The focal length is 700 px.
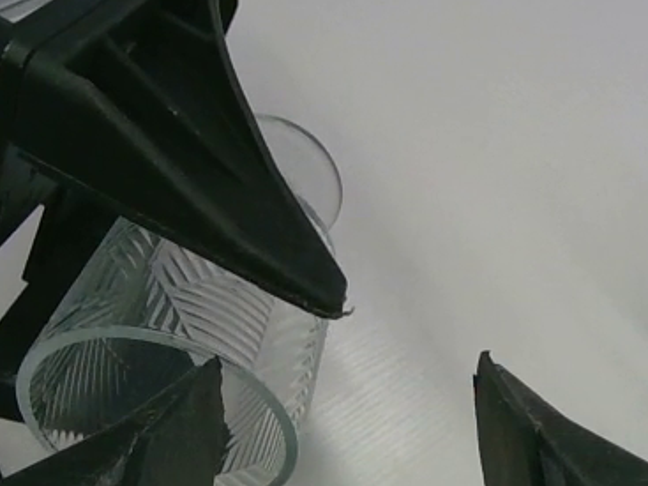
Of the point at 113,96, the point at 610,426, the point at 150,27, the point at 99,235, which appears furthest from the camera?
the point at 610,426

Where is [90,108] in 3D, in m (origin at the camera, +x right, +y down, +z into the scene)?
(-0.046, -0.026, 0.143)

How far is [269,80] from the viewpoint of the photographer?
1.377 feet

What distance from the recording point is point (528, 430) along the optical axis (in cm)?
10.0

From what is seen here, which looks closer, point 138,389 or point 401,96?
point 138,389

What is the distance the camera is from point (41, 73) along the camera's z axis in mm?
141

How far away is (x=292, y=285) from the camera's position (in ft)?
0.515

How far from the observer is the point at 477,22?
435 millimetres

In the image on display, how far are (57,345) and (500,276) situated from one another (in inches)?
9.55

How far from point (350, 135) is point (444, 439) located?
178mm

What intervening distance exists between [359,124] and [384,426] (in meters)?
0.174

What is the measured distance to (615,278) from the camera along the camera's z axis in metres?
0.354

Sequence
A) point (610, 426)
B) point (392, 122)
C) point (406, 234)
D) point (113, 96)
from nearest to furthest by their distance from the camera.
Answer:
1. point (113, 96)
2. point (610, 426)
3. point (406, 234)
4. point (392, 122)

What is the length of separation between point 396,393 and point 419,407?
0.043 ft

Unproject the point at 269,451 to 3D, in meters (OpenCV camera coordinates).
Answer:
(-0.014, 0.055, 0.180)

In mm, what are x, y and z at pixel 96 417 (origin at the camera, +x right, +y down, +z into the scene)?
(-62, 48, 190)

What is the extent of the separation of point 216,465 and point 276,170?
76 millimetres

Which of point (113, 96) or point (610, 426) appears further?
point (610, 426)

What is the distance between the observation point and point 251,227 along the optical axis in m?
0.159

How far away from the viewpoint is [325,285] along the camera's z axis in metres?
0.162

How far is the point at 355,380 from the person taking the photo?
33.6cm

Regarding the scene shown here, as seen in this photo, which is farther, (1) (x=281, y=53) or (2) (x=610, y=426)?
(1) (x=281, y=53)

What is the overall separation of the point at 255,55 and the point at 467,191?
0.153m
